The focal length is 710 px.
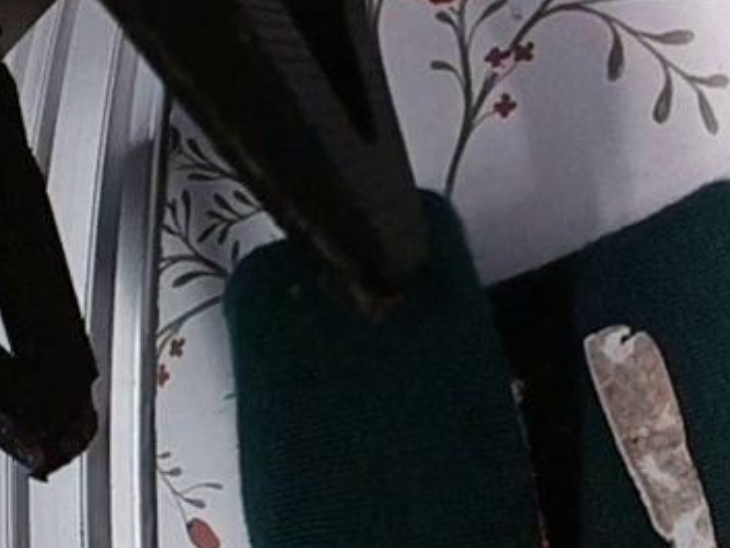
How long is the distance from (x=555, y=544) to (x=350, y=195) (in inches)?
2.29

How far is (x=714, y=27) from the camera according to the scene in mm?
106

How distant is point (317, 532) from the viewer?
3.16 inches

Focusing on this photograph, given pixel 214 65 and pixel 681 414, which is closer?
pixel 214 65

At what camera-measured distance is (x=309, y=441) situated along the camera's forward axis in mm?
84

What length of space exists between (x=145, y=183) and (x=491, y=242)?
0.271 ft

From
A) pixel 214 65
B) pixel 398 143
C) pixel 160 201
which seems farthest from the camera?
pixel 160 201

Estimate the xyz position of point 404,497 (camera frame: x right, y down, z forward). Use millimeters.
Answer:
(5, 26, 80)

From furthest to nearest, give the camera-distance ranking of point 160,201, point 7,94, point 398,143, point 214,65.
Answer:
point 160,201 > point 7,94 > point 398,143 > point 214,65

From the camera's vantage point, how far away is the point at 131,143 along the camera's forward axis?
16.0cm

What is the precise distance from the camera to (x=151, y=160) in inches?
6.16

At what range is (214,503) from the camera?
0.423ft

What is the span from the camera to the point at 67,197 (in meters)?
0.167

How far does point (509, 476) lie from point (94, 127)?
0.136 metres

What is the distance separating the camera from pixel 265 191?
0.212 ft

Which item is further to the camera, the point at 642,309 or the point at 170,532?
the point at 170,532

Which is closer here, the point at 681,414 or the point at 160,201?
the point at 681,414

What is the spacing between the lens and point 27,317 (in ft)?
0.335

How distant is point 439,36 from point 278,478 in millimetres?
88

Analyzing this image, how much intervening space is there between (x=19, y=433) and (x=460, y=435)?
0.199 ft

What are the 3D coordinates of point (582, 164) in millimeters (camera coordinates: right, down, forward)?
(36, -18, 112)

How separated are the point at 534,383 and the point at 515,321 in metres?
0.010

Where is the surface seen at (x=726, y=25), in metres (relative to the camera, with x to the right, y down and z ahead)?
(0.062, -0.043, 0.105)
